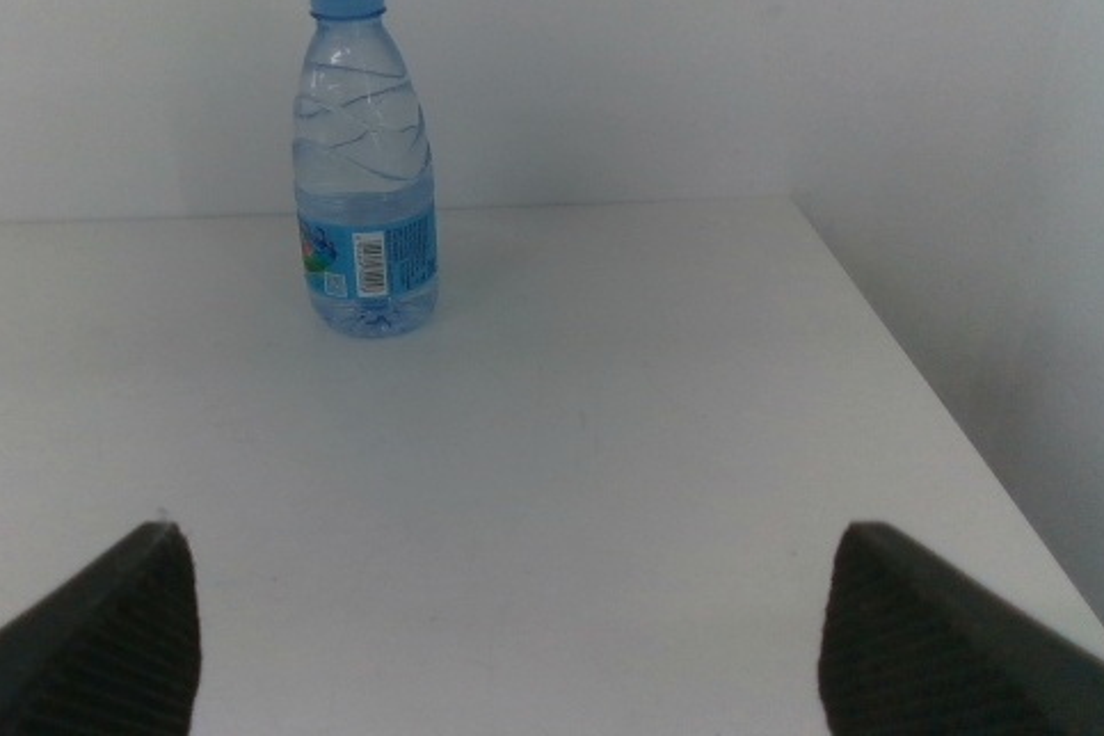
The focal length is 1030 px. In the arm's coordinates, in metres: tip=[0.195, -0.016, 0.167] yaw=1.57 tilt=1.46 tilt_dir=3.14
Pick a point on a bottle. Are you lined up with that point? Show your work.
Bottle: at (362, 154)
Spot straight below the gripper: below the image
Error right in the image ≈ -0.050 m
Error up in the image ≈ 0.356 m
Image right, in the arm's axes = (cos(yaw), sin(yaw)) = (cos(1.57), sin(1.57)) = (0.001, 1.000)
Image up, in the arm's axes = (-sin(yaw), cos(yaw)) = (-1.000, 0.001)
Move = error right × image right + error up × image up = -0.050 × (0.001, 1.000) + 0.356 × (-1.000, 0.001) = (-0.356, -0.050) m
Goal = tip + move = (0.195, -0.016) + (-0.356, -0.050) = (-0.161, -0.066) m
Distance to move = √((-0.356)² + (-0.050)²) = 0.359 m
Lined up (within 0.02 m)? 0.359 ≥ 0.02, so no
